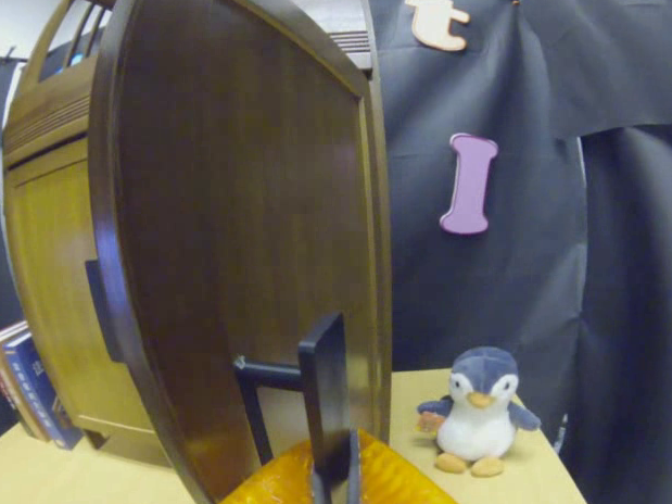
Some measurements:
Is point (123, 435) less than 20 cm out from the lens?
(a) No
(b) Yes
(a)
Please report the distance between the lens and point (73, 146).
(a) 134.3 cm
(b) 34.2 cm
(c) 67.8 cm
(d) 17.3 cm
(b)
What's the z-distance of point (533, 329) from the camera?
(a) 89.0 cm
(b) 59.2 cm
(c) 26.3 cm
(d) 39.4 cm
(a)
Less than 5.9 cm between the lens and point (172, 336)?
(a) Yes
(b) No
(b)
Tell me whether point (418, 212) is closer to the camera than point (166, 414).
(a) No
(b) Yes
(a)
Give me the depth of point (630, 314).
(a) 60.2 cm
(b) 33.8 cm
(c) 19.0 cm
(a)
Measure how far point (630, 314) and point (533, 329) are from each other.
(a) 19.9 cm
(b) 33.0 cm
(b)
